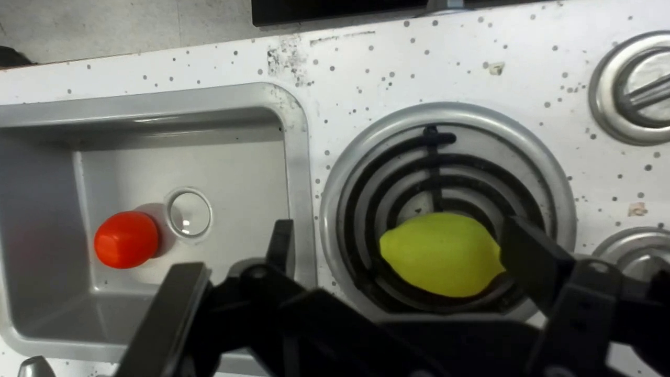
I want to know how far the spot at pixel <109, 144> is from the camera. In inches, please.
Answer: approx. 13.1 in
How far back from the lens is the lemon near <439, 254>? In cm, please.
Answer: approx. 17.4 cm
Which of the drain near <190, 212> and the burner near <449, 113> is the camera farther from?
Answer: the drain
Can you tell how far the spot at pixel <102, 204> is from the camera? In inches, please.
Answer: approx. 13.5 in
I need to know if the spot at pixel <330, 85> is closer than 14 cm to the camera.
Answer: no
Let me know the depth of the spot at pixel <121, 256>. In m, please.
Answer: approx. 0.308 m
